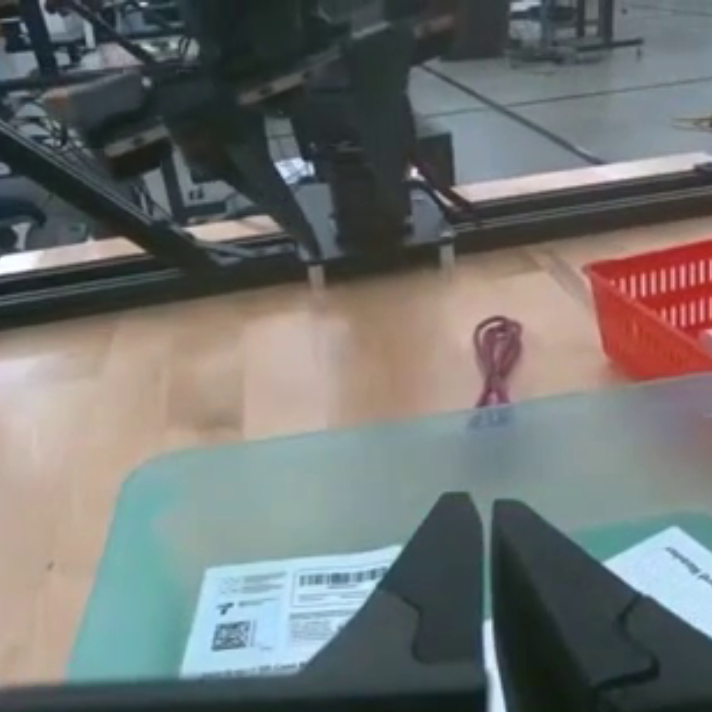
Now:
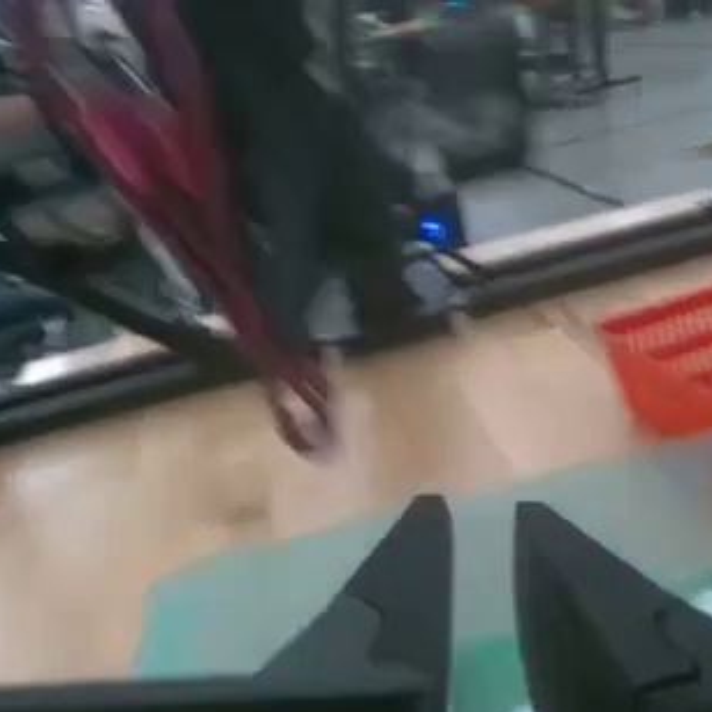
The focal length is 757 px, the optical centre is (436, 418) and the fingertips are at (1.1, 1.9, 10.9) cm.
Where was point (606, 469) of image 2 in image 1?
[583, 407]
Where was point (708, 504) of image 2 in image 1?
[681, 446]
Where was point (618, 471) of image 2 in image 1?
[594, 410]
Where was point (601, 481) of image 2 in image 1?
[578, 417]
